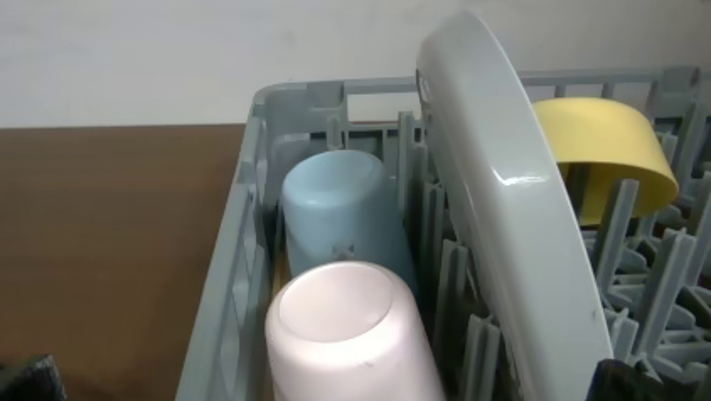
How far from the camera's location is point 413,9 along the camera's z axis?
1.834 ft

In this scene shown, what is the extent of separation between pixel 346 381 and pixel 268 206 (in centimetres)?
18.6

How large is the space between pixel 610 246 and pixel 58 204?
447 millimetres

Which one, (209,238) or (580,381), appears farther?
(209,238)

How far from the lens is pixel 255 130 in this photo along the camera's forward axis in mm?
357

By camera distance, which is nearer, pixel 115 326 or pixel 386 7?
pixel 115 326

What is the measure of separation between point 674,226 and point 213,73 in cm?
45.9

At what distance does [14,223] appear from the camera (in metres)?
0.453

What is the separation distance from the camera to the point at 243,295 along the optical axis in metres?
0.253

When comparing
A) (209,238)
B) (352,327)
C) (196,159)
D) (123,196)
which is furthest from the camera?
(196,159)

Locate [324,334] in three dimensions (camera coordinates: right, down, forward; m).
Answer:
(-0.012, 0.049, 0.203)

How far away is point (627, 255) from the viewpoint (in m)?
0.381

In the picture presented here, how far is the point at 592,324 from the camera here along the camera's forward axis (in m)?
0.165

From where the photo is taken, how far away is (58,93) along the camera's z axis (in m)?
0.604

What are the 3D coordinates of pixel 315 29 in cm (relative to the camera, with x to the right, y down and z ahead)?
(-4.2, -18.0, 56.9)

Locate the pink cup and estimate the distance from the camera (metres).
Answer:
(352,354), 0.198 metres

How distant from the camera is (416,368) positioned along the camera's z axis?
216 mm

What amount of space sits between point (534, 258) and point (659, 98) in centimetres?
36.8
